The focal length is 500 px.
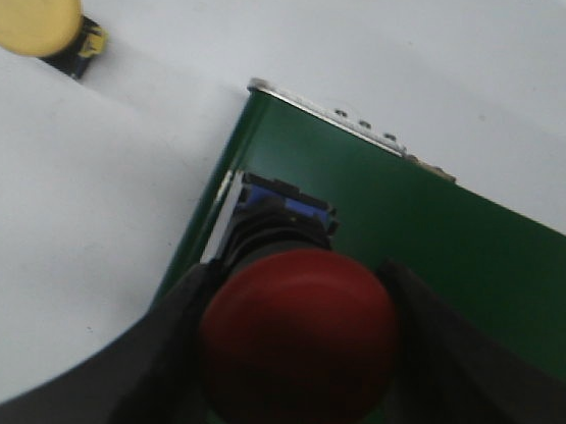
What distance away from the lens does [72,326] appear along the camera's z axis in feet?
0.942

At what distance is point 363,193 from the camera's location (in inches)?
9.47

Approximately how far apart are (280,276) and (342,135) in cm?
15.0

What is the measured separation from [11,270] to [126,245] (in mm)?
59

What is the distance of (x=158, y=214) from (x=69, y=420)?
0.239m

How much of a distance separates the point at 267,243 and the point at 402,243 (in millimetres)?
138

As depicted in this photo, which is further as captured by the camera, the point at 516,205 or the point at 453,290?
the point at 516,205

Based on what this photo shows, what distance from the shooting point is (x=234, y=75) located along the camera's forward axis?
0.292m

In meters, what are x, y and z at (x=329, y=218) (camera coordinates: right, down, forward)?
(0.019, 0.003, 0.208)

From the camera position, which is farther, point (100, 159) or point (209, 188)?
point (100, 159)

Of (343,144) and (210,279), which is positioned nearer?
(210,279)

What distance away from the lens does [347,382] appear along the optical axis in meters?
0.096

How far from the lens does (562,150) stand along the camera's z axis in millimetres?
343

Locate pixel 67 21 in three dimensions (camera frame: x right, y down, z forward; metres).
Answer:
(-0.088, -0.078, 0.207)

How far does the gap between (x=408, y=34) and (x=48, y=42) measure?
21.0 centimetres

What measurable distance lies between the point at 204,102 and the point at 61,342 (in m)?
0.155

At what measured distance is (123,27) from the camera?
27.7 centimetres

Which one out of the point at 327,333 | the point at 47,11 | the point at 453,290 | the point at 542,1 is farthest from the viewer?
the point at 542,1

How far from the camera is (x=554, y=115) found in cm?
34.0

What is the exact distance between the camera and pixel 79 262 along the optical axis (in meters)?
0.284

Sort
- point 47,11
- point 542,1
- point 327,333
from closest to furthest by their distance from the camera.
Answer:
point 327,333 < point 47,11 < point 542,1

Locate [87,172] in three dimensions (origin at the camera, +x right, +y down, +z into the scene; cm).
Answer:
(-10.8, -2.2, 28.1)

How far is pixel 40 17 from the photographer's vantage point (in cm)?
20.5
